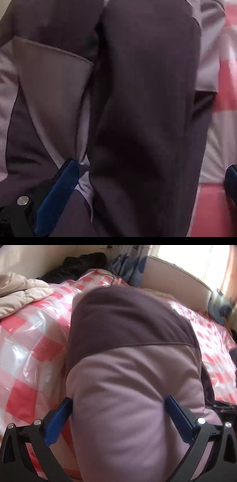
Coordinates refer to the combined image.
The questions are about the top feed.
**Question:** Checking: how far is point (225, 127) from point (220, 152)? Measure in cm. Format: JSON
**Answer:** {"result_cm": 1.7}

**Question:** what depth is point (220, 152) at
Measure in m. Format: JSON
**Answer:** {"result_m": 0.095}

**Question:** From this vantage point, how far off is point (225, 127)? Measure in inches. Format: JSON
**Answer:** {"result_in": 3.9}

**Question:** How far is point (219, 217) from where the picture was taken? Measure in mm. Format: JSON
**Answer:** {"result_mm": 77}

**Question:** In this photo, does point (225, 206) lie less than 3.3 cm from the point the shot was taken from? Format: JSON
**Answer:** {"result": false}

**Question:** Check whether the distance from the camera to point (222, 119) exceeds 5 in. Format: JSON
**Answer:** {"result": false}

